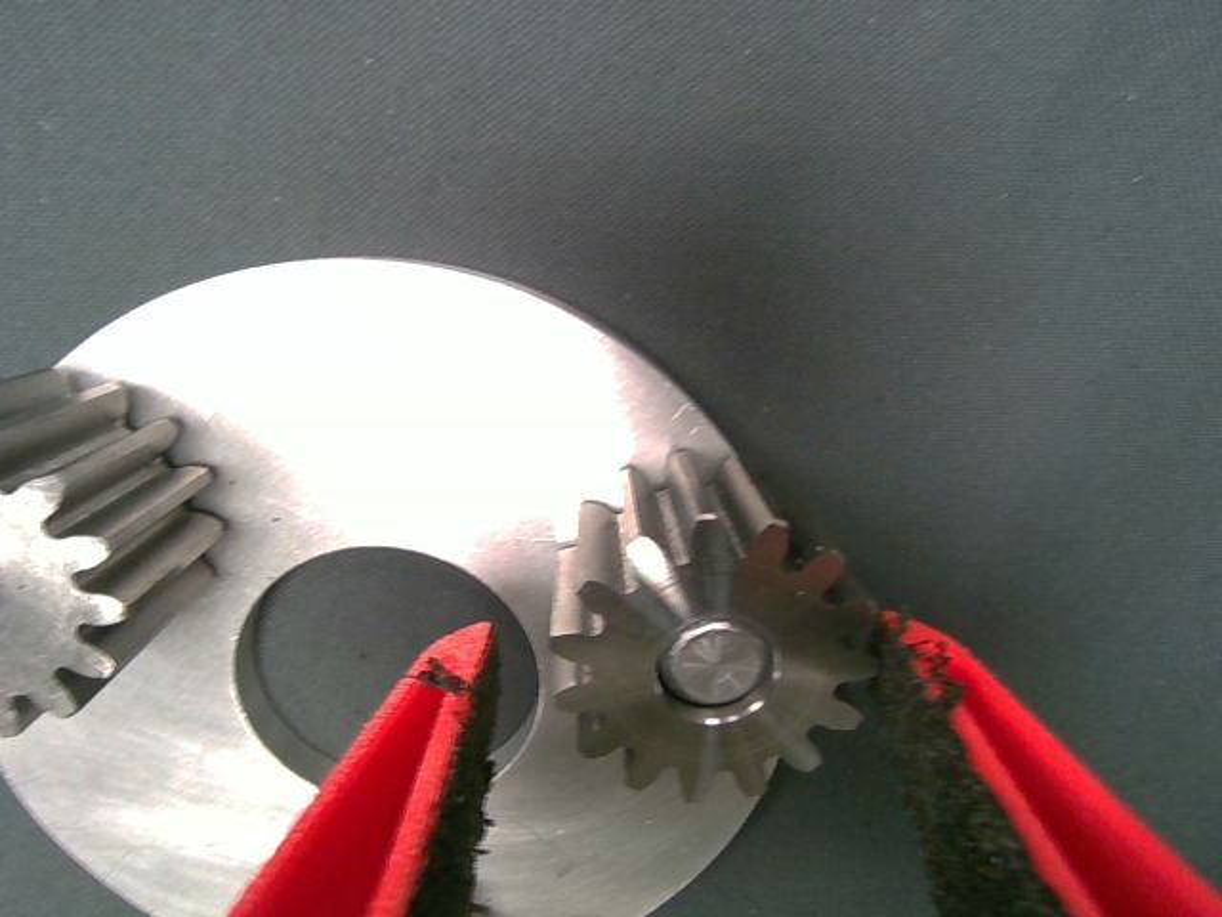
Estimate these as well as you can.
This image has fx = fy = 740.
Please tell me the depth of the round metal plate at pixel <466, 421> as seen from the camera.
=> Looks like 4.3 in.
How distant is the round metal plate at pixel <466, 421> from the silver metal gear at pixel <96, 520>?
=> About 1.9 in, straight-line.
